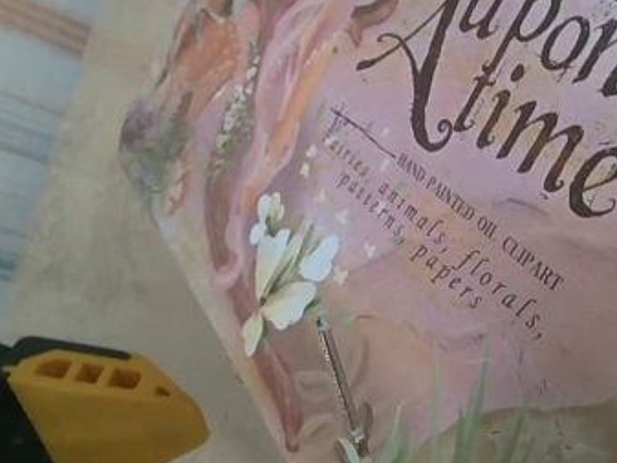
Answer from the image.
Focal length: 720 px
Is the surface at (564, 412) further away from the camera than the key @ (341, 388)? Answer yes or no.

No.

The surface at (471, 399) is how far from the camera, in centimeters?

I'd say 10 cm.

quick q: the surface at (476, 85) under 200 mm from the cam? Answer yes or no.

Yes.

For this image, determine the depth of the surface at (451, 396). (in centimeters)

It's roughly 11 cm from the lens.

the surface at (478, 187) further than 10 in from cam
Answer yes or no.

No.

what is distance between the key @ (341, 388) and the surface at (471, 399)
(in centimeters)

Estimated: 3 cm.

